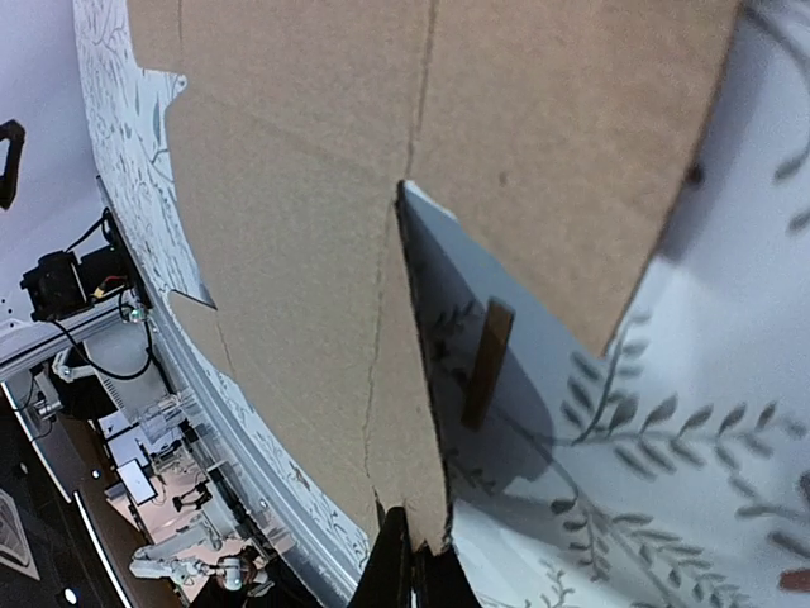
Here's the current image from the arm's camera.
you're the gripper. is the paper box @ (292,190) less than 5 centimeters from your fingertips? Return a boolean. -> false
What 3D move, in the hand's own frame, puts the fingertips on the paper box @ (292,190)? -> 2.7 centimeters left, 7.0 centimeters up, 3.5 centimeters forward
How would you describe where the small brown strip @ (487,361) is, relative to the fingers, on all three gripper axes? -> 1.2 centimeters right, 4.8 centimeters up, 0.2 centimeters back
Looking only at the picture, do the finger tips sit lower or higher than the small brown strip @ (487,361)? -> lower
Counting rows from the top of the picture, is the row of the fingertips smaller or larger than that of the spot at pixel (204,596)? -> smaller
